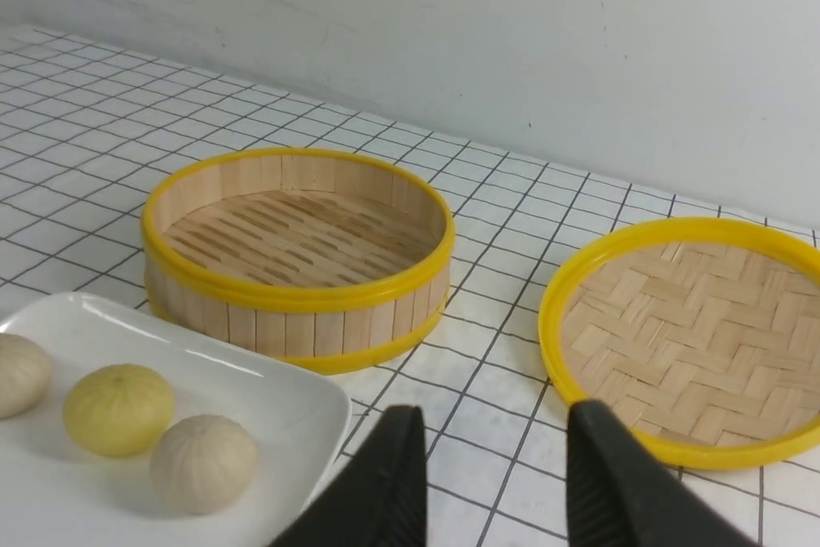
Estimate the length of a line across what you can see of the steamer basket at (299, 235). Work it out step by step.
Physical size ~ 22.0 cm
Opposite edges: (145, 208), (445, 294)
Apparent size = sqrt((445 - 145)**2 + (294 - 208)**2) = 312 px
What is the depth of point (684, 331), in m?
0.541
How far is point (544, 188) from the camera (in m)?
0.793
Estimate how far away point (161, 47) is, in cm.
100.1
